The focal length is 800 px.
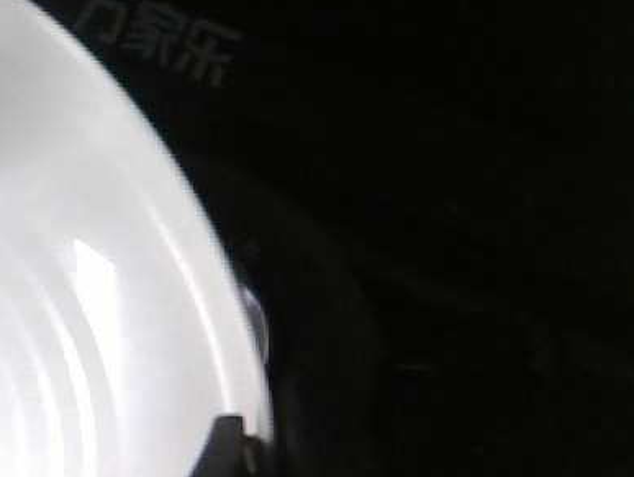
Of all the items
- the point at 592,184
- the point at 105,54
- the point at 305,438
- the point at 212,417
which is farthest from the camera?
the point at 105,54

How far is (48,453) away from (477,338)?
10.3 cm

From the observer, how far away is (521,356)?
18.5 cm

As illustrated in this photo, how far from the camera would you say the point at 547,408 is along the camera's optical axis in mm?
180

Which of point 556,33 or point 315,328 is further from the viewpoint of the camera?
point 556,33

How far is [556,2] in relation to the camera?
0.635ft

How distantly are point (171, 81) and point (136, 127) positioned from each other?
9.5 centimetres

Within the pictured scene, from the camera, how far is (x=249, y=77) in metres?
0.203

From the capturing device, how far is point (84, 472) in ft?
0.388

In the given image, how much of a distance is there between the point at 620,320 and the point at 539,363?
0.063 feet

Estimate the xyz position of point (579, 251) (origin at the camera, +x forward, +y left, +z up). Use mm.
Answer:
(186, -58, -3)

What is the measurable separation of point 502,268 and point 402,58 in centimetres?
5.5

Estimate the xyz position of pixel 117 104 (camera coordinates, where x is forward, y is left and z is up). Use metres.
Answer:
(0.114, 0.029, 0.019)

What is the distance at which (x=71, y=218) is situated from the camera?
11.9 centimetres

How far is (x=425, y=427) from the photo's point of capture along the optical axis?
18.3 cm

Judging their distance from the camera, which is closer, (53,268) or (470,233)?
(53,268)

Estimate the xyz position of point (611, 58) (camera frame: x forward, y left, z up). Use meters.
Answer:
(0.190, -0.066, 0.041)

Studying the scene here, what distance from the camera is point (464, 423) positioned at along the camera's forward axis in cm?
18.1

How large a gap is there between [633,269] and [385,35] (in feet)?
0.257

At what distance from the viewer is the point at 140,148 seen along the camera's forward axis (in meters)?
0.114

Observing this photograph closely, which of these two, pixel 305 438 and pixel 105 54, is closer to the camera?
pixel 305 438

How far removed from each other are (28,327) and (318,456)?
0.065 metres

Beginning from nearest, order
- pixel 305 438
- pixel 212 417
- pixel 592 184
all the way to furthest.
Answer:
pixel 305 438 < pixel 212 417 < pixel 592 184
